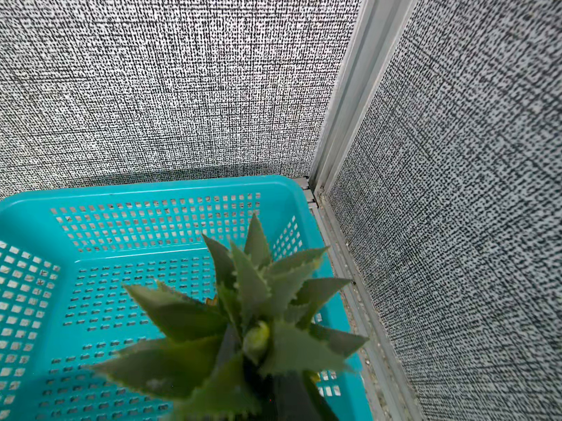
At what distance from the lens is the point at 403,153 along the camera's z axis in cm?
29.8

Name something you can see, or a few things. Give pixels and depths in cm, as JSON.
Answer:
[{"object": "pineapple", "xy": [247, 320], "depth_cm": 7.8}, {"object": "basket", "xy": [145, 196], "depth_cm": 26.3}]

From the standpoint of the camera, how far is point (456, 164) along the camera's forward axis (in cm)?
24.2

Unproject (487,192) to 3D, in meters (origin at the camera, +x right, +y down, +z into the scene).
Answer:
(0.174, -0.015, 0.222)

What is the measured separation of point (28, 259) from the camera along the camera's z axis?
0.804ft

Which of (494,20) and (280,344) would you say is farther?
(494,20)

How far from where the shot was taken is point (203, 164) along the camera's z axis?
0.392m

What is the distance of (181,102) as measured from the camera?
307mm

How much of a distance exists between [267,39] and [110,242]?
0.318 m

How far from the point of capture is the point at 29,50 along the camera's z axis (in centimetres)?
21.9

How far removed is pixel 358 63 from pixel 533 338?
303 mm

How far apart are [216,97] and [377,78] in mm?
211

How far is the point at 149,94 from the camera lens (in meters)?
0.287

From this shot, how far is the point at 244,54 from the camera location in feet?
0.935

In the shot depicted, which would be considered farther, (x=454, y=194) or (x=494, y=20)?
(x=454, y=194)

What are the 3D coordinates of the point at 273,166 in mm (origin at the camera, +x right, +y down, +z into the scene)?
(-16, -77, 438)

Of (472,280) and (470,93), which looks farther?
(472,280)

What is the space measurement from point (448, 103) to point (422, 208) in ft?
0.338
